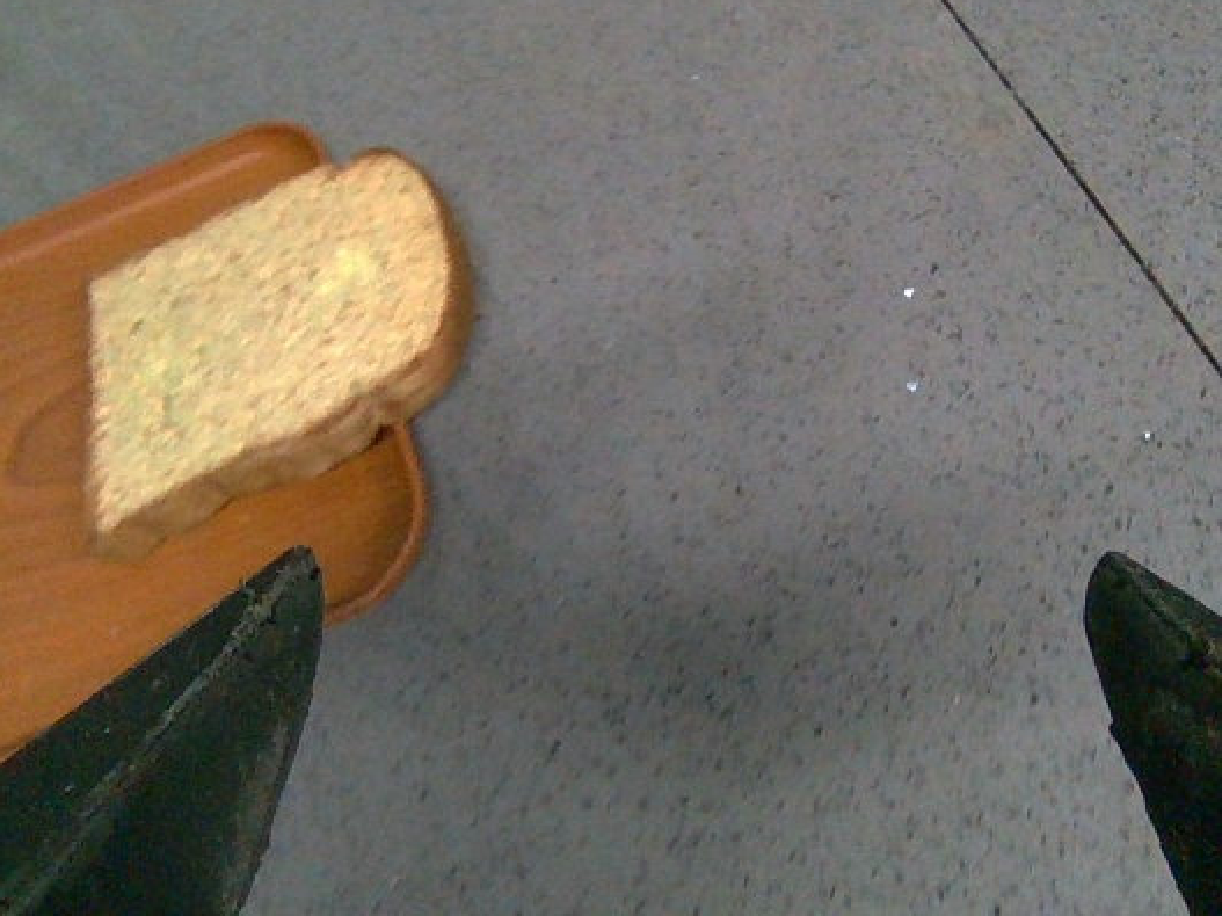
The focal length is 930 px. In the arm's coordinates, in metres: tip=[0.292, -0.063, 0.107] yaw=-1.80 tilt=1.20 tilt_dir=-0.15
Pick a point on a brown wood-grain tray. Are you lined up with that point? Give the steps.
Brown wood-grain tray: pixel (12, 624)
Spot straight below the gripper: (780, 862)
Gap right in the image ~ -0.240 m
Gap up in the image ~ 0.071 m
Image right, in the arm's axes = (cos(yaw), sin(yaw)) = (cos(-1.80), sin(-1.80)) = (-0.227, -0.974)
Image up, in the arm's axes = (-sin(yaw), cos(yaw)) = (0.974, -0.227)
Move = gap right * image right + gap up * image up = -0.240 * (-0.227, -0.974) + 0.071 * (0.974, -0.227) = (0.124, 0.218) m
New position = tip + move = (0.292, -0.063) + (0.124, 0.218) = (0.416, 0.155) m
Distance to move = sqrt(0.124**2 + 0.218**2) = 0.251 m
Lined up (within 0.02 m)? 0.251 >= 0.02, so no
